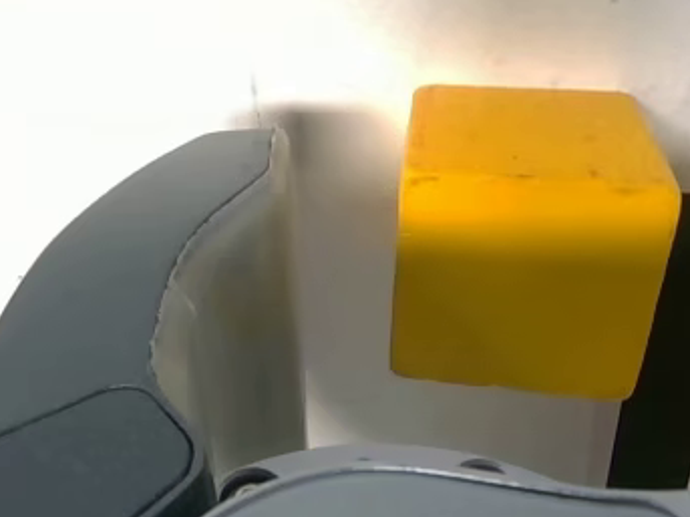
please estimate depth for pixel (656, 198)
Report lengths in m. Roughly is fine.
0.12 m
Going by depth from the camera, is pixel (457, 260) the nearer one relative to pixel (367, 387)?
yes
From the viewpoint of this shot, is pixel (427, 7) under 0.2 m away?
yes
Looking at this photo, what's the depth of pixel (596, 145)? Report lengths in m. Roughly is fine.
0.13 m
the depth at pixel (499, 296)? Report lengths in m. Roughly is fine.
0.13 m
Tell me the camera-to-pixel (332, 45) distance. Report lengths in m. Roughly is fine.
0.15 m
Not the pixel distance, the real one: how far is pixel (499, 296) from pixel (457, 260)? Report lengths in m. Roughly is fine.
0.01 m
